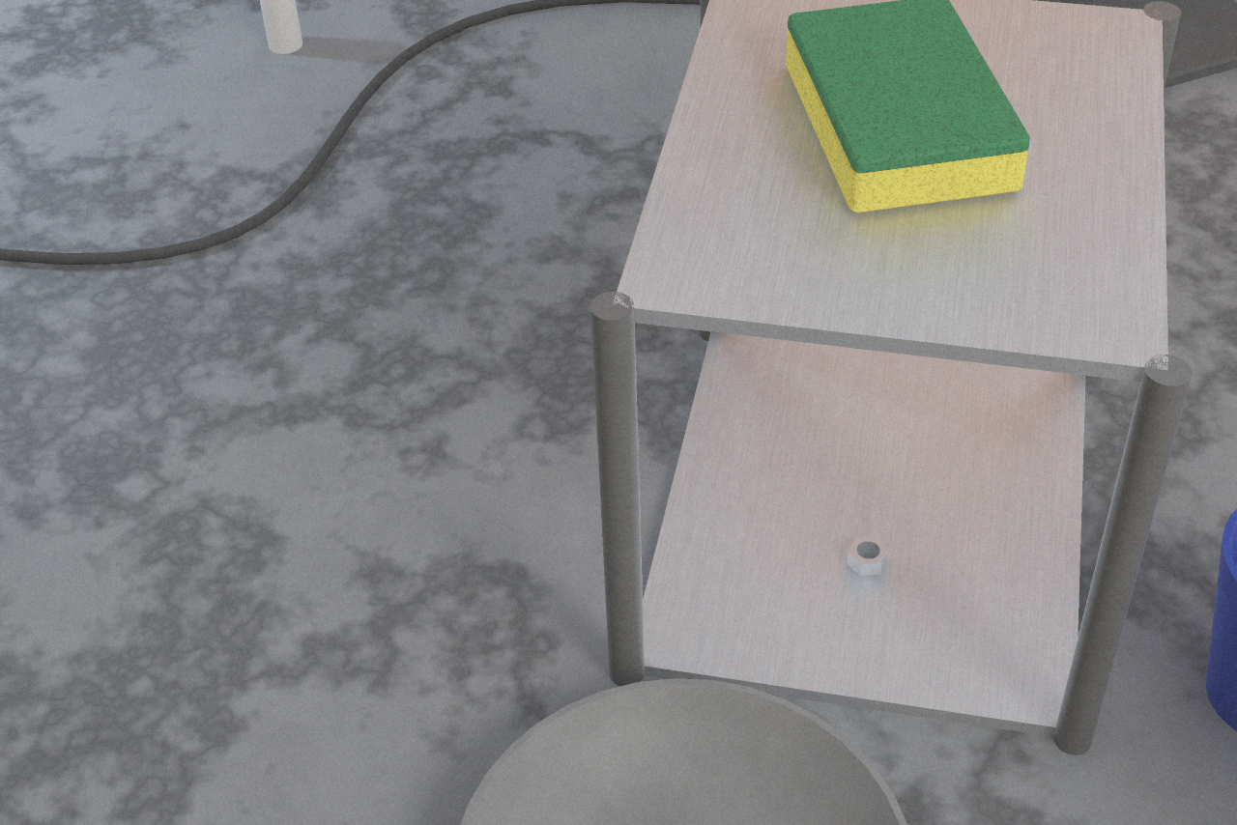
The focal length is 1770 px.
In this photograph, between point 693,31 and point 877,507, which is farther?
point 693,31

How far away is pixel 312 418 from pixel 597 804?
277 mm

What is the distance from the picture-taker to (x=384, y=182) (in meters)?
1.037

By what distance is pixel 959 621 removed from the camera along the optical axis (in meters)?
0.785

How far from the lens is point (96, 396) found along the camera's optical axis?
0.914m

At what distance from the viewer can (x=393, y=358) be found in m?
0.928

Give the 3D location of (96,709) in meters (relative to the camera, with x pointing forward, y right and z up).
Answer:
(0.772, -0.227, -0.129)

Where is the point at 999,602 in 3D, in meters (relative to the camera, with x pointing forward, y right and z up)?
(0.792, 0.170, -0.085)

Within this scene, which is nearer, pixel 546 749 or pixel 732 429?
pixel 546 749

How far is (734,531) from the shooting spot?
826 mm

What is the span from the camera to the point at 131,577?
2.708 feet

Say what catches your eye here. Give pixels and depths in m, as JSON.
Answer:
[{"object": "sponge", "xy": [905, 104], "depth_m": 0.668}]

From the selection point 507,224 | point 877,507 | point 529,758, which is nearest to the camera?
point 529,758

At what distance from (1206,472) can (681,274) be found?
346 millimetres

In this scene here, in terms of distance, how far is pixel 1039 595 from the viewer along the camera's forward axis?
79.4 cm

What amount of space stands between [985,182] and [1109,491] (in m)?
0.244

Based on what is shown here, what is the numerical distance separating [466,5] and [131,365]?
0.378 metres

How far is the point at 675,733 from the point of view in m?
0.733
